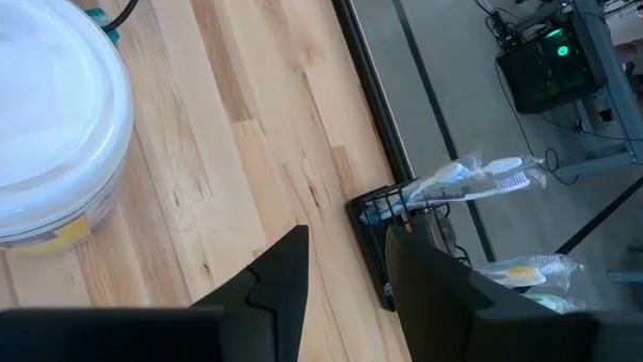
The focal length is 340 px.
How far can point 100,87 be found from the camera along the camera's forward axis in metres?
0.141

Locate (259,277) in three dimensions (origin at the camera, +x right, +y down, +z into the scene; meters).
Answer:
(-0.013, 0.020, 0.070)

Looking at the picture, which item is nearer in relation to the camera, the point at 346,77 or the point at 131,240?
the point at 131,240

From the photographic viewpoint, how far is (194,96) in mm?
383

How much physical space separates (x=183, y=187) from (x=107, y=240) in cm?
8.4

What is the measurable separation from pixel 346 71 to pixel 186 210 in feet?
1.029

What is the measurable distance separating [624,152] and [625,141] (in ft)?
0.352

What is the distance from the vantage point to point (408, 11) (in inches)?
82.18

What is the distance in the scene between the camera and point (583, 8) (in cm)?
221.5

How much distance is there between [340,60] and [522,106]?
2.474 metres

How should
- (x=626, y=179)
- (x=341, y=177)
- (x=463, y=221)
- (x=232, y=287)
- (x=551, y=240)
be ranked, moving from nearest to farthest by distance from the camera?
(x=232, y=287) → (x=341, y=177) → (x=463, y=221) → (x=551, y=240) → (x=626, y=179)

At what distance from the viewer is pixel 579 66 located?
219.6 centimetres

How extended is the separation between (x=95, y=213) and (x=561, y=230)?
2.961m

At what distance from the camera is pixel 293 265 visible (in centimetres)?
7.6

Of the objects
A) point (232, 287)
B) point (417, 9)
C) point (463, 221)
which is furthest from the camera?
point (417, 9)

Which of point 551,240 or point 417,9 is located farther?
point 551,240

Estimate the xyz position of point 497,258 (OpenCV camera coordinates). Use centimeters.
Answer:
(102.1, 45.0, 200.0)

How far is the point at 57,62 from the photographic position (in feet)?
0.439

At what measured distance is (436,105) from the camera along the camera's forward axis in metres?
2.023

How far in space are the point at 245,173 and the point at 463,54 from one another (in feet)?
7.653

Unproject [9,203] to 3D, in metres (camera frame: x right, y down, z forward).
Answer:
(-0.115, 0.008, 0.124)

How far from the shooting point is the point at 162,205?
34.1cm

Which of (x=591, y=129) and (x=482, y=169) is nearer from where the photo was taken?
(x=482, y=169)
